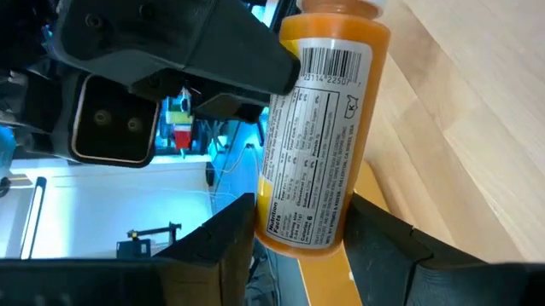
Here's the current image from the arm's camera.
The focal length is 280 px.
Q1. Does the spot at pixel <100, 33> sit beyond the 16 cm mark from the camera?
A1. no

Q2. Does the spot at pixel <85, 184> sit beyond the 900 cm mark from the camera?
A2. no

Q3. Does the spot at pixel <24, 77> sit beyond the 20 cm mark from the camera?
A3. no

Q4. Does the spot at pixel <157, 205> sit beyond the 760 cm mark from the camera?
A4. no

